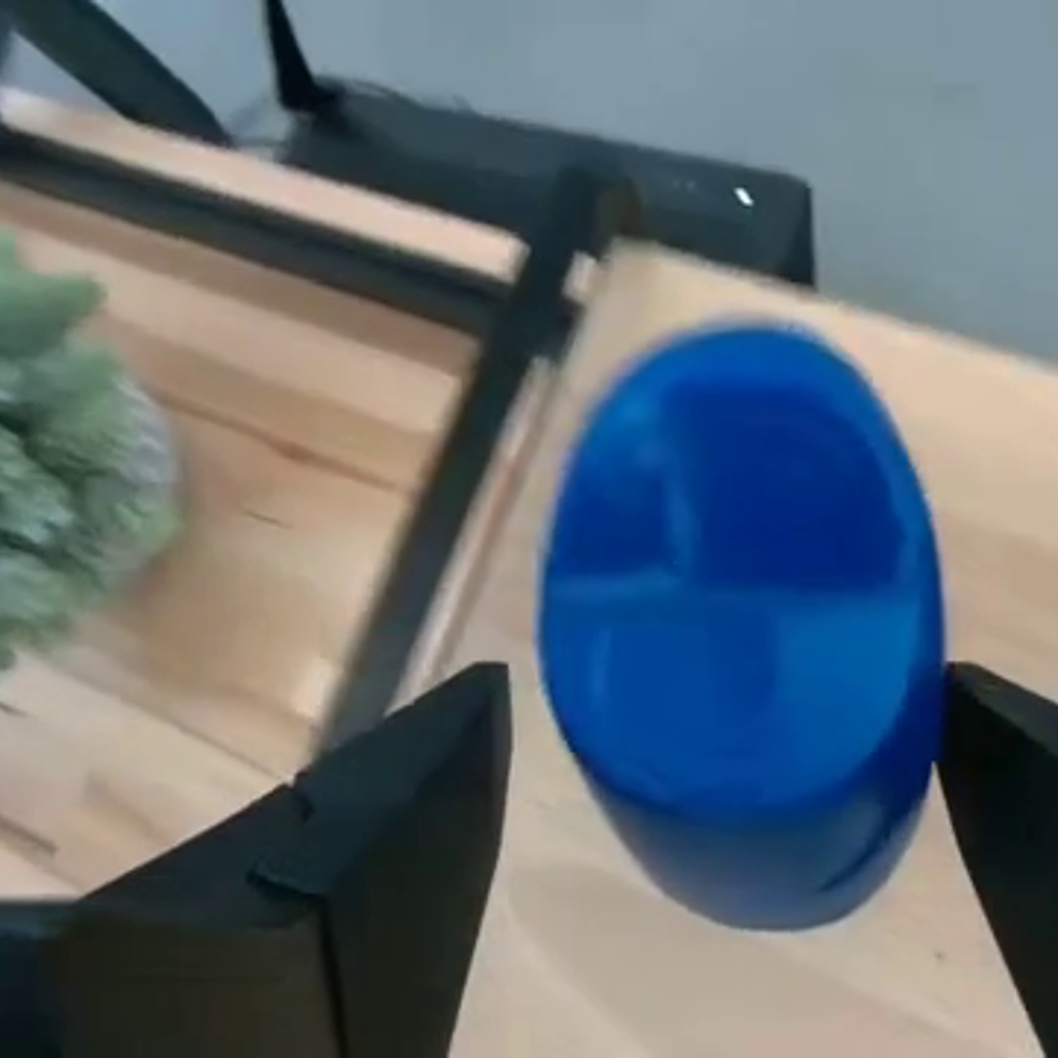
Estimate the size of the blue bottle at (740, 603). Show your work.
True size ≈ 6.5 cm
Opposite edges: (740, 327), (740, 924)
Size in pixels = 924 − 327 = 597 px
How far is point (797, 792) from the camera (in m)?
0.086
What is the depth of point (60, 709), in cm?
37.6
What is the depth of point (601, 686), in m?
0.089
